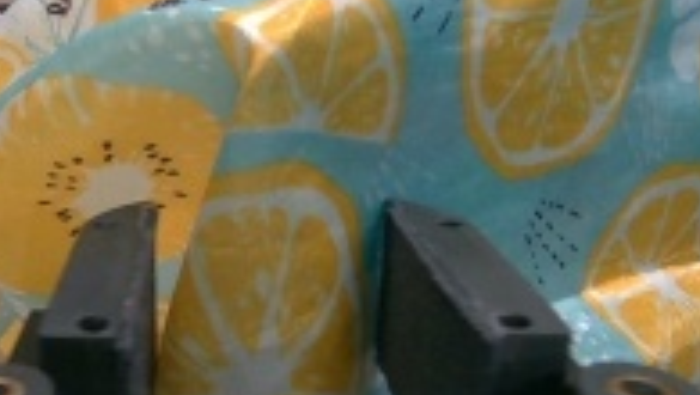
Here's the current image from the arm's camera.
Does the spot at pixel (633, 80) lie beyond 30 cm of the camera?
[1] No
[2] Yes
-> 1
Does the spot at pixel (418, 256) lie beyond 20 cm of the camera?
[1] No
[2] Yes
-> 1
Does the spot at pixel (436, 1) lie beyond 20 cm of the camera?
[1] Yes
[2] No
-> 2
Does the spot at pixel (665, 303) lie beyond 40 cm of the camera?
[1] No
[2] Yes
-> 1
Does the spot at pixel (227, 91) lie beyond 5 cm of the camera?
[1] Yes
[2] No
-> 1
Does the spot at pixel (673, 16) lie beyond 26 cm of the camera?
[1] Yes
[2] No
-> 2
